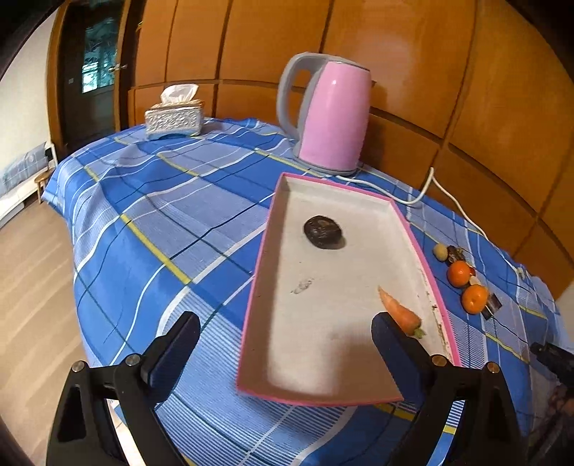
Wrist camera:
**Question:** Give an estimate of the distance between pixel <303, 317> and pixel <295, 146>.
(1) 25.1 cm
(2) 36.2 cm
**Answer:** (2) 36.2 cm

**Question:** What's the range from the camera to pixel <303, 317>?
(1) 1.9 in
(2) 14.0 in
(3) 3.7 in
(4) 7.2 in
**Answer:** (4) 7.2 in

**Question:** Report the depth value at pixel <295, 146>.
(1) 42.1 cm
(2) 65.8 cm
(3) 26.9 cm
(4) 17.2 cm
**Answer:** (1) 42.1 cm

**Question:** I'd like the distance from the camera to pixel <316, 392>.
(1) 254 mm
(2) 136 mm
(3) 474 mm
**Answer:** (2) 136 mm

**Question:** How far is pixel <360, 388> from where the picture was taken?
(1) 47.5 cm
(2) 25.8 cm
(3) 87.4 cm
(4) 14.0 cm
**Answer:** (4) 14.0 cm

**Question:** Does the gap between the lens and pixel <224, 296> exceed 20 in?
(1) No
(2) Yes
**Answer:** (1) No

